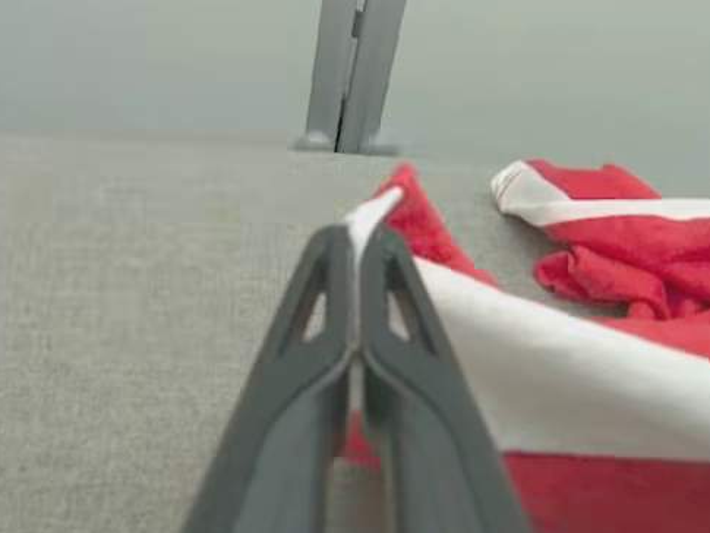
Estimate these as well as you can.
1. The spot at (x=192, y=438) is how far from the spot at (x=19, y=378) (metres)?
Just about 0.061 m.
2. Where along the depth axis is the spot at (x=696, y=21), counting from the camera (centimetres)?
I'd say 69.6 cm.
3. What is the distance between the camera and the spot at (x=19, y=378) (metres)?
That's 0.231 m.
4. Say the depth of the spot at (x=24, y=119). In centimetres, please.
Maybe 62.6 cm.
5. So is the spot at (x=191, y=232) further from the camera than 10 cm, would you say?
yes
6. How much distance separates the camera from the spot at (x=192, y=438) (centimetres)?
Depth: 22.3 cm.
